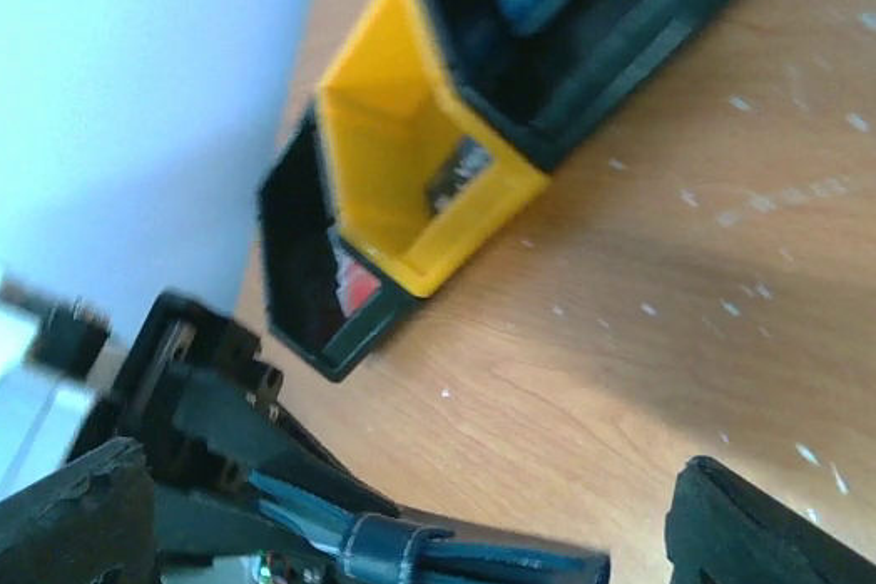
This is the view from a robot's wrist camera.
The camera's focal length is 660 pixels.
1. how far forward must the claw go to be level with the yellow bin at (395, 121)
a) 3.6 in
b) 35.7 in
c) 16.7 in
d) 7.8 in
c
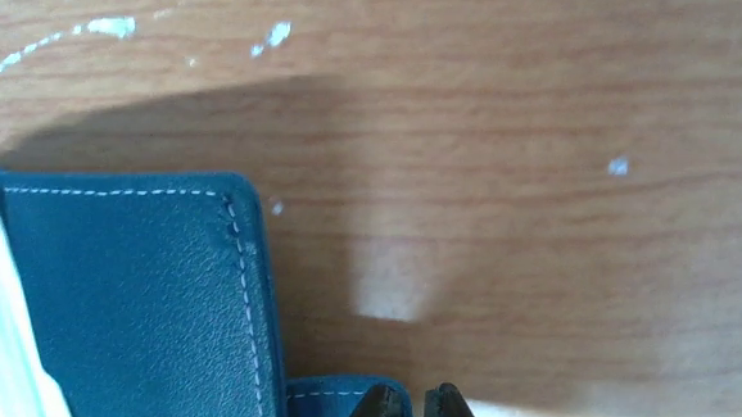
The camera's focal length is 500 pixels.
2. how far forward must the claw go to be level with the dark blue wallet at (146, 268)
0.2 in
